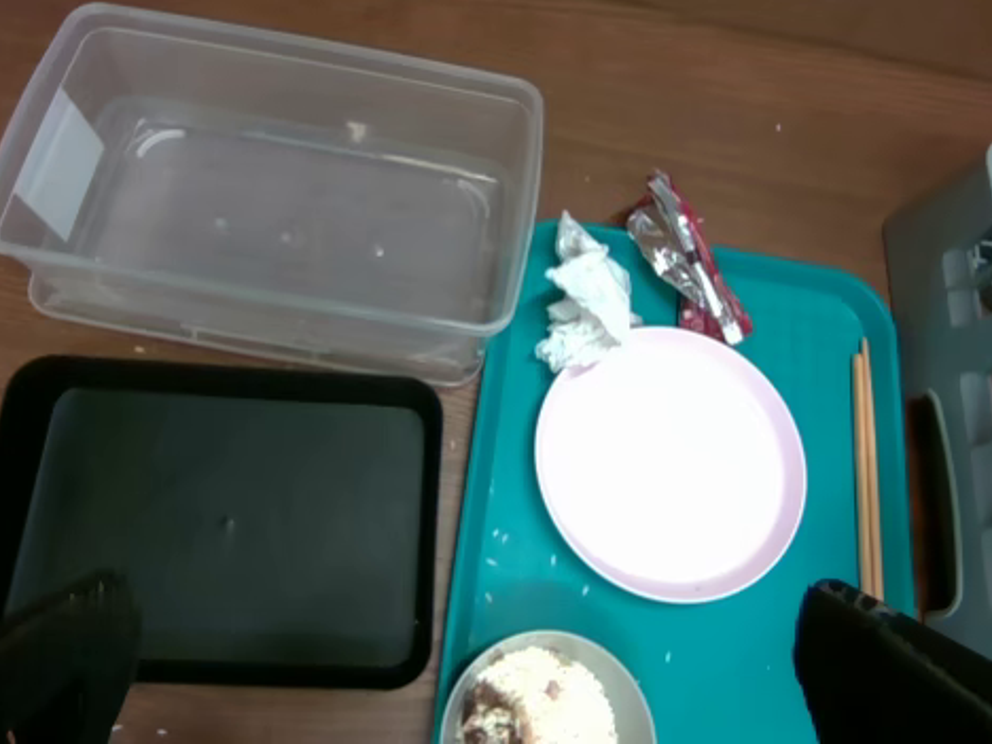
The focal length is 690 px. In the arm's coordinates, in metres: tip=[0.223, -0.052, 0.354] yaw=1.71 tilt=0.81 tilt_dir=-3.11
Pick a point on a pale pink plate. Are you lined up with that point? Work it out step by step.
Pale pink plate: pixel (668, 446)
Spot straight below the gripper: (399, 612)
Error right in the picture ~ 0.182 m
Error up in the picture ~ 0.112 m
Picture right, in the arm's axes = (cos(yaw), sin(yaw)) = (cos(1.71), sin(1.71)) = (-0.139, 0.990)
Picture up, in the arm's axes = (-sin(yaw), cos(yaw)) = (-0.990, -0.139)
Move = error right * picture right + error up * picture up = 0.182 * (-0.139, 0.990) + 0.112 * (-0.990, -0.139) = (-0.136, 0.165) m
Target = tip + move = (0.223, -0.052) + (-0.136, 0.165) = (0.087, 0.113) m
Length of the move = sqrt((-0.136)**2 + 0.165**2) = 0.214 m
Lined up (within 0.02 m)? 0.214 >= 0.02, so no
